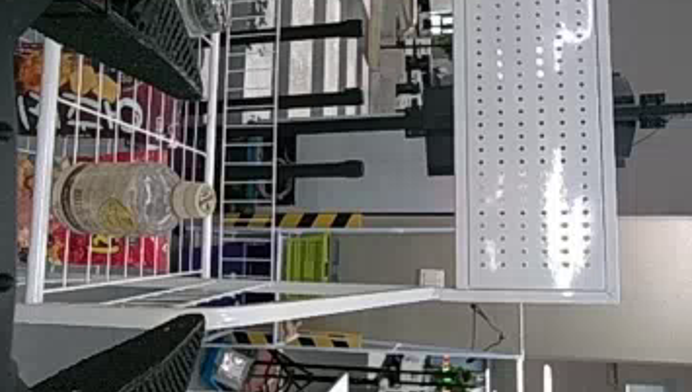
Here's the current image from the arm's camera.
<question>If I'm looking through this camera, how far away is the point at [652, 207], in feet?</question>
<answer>7.8 feet</answer>
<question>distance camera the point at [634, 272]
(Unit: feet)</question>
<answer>6.2 feet</answer>
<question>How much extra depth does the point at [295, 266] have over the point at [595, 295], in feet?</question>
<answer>4.9 feet</answer>
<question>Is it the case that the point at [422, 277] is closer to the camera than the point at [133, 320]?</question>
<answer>nope</answer>
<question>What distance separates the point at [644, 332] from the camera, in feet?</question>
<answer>6.0 feet</answer>
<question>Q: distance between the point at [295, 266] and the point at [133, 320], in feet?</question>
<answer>5.5 feet</answer>
